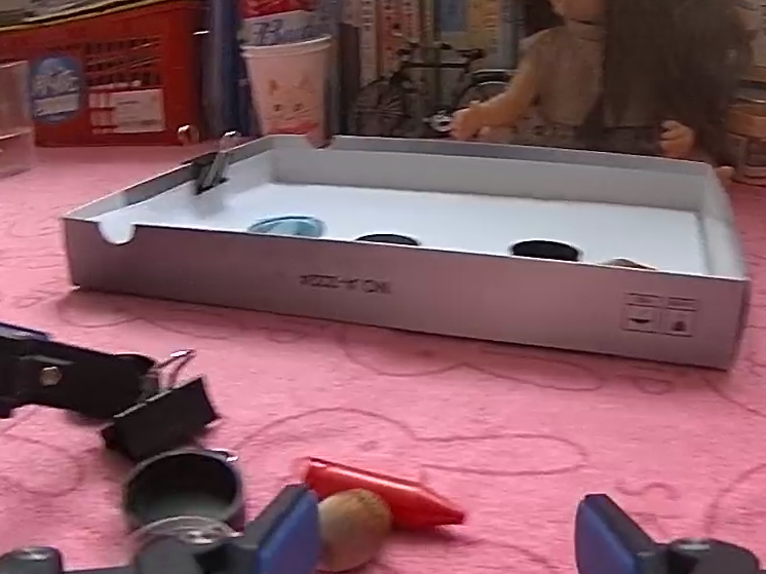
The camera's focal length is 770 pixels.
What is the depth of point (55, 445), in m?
0.220
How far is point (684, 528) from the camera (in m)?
0.191
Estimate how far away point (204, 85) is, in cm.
71.5
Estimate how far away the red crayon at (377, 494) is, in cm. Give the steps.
True span ~ 4.4 cm
Edge pixels: (303, 470), (461, 523)
Span in the image = sqrt((461 - 303)**2 + (523 - 470)**2) = 167 px
Distance = focal length * true span / span in the image = 770 * 4.4 / 167 = 20.3 cm
